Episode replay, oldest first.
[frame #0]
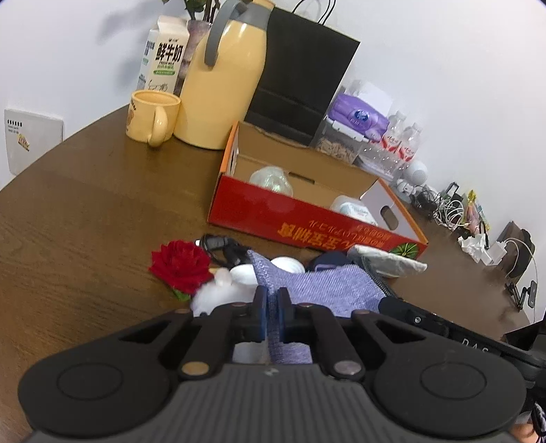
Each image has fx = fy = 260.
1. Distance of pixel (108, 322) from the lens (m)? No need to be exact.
roughly 0.17 metres
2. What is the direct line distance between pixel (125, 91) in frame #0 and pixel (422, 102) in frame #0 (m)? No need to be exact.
roughly 0.88 metres
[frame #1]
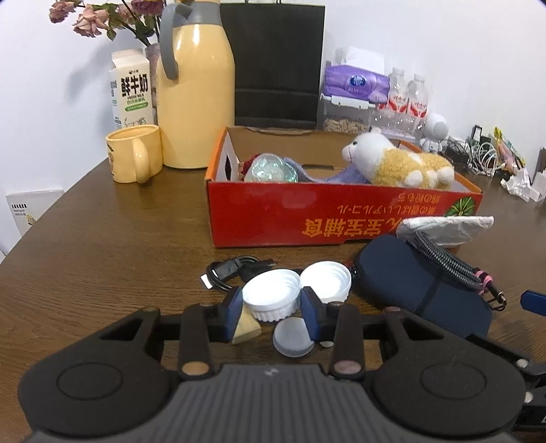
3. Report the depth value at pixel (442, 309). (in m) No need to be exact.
roughly 0.16 metres
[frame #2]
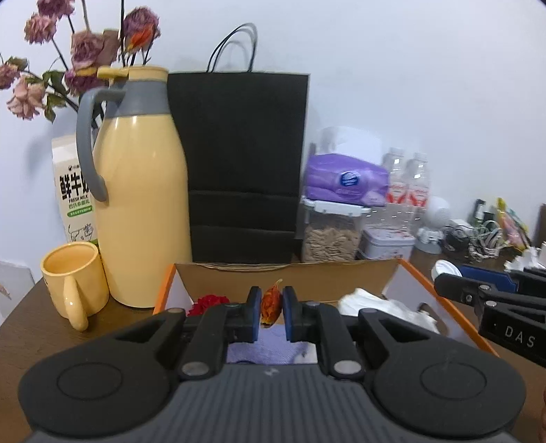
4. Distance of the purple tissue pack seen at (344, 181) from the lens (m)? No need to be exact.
roughly 0.40 metres
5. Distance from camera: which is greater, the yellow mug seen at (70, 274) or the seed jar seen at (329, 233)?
the seed jar
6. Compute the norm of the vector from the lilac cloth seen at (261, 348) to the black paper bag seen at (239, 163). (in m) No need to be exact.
roughly 0.28 metres
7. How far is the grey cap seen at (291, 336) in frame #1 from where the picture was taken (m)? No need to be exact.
roughly 0.16 metres
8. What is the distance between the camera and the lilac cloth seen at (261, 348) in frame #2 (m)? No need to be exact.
roughly 0.27 metres
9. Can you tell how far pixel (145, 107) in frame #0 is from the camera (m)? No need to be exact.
roughly 0.37 metres
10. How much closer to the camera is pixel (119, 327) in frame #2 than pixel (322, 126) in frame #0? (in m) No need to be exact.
0.32 metres
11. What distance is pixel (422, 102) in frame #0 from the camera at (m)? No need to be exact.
roughly 0.62 metres
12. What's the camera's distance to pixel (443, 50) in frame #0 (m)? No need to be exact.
roughly 0.51 metres
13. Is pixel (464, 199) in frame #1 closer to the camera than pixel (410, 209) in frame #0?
yes
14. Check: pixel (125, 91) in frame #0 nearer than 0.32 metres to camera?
no
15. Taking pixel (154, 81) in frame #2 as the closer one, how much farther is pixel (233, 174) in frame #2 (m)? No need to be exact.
roughly 0.16 metres
